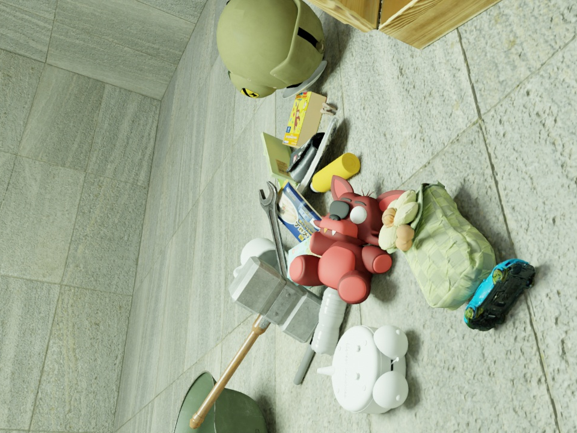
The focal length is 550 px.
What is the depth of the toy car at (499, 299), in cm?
64.5
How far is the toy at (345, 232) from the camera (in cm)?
90.8
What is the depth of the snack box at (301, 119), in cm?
129.0
